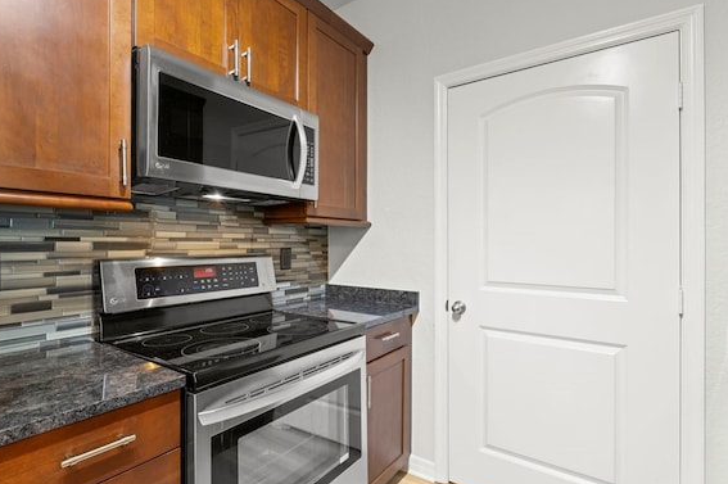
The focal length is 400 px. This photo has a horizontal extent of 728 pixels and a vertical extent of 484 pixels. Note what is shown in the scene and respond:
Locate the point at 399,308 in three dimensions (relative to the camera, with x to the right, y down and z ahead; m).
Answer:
(0.19, 0.35, 2.11)

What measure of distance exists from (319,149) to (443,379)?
1.32 m

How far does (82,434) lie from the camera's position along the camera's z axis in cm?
88

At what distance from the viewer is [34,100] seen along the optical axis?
3.45 ft

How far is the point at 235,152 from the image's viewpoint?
1.49 metres

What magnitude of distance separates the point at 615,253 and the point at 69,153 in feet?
6.32

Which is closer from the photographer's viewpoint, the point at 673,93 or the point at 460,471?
the point at 673,93

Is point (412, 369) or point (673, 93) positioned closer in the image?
point (673, 93)

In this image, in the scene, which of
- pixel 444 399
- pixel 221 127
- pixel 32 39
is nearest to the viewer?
pixel 32 39

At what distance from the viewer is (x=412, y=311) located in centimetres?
212

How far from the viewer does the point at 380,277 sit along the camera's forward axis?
90.7 inches

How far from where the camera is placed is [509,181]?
1.86 m

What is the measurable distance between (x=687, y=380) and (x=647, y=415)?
20cm

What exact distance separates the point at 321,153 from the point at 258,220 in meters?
0.48

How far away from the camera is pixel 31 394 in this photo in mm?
918

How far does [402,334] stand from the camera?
208cm

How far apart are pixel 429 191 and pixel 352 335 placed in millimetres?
881

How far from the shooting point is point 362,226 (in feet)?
7.55

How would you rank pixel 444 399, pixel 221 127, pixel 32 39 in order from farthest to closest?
pixel 444 399
pixel 221 127
pixel 32 39

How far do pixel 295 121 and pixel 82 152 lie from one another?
0.80 m

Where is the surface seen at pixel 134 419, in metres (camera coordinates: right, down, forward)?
(-0.54, 0.42, 0.96)

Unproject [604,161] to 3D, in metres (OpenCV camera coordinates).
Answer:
(0.99, -0.33, 1.63)
